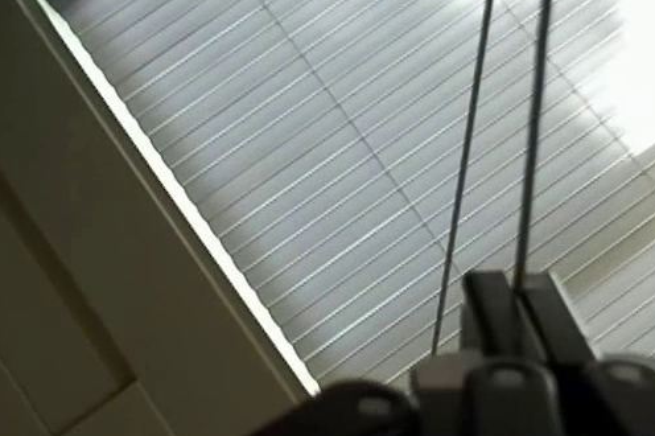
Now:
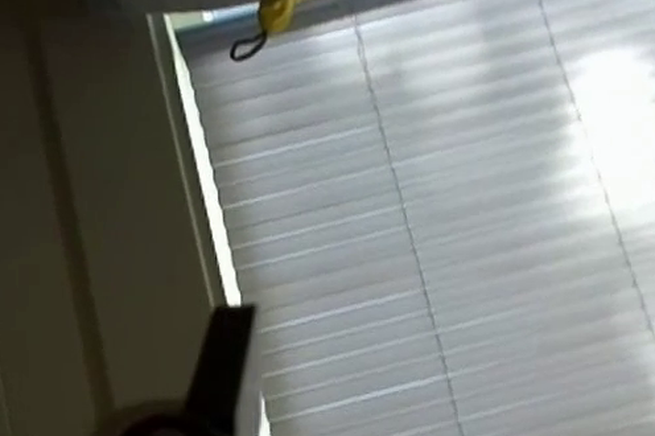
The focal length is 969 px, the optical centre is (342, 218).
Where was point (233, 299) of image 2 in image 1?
[190, 213]
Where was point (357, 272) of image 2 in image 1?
[295, 145]
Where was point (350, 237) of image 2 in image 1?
[276, 116]
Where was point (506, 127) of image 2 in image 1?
out of view
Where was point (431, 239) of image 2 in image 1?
[350, 90]
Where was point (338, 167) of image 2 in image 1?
[241, 56]
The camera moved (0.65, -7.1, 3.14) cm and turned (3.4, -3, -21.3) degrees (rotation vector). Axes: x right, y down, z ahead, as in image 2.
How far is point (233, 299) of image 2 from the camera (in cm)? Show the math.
Match in image 1: (190, 213)
Lens distortion: small
With the camera's turn undone = (190, 213) rotated by (-3.4, 3, 21.3) degrees = (242, 224)
Disparity in y = 224 - 299 = -75 px
Pixels from centre = 224 - 218 = 6 px
Depth = (focal length · move down - pixels from centre · move ahead) / disparity = (969 · (-7.1) - 6 · 3.14) / (-75) = (-6879.9 - 18.84) / (-75) = -6898.74 / (-75) = 92.0 cm
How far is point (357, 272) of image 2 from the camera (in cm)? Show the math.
Match in image 1: (295, 145)
Lens distortion: small
With the camera's turn undone = (295, 145) rotated by (-3.4, 3, 21.3) degrees = (364, 199)
Disparity in y = 199 - 272 = -73 px
Pixels from centre = 199 - 218 = -19 px
Depth = (focal length · move down - pixels from centre · move ahead) / disparity = (969 · (-7.1) - (-19) · 3.14) / (-73) = (-6879.9 - (-59.66)) / (-73) = -6820.24 / (-73) = 93.4 cm
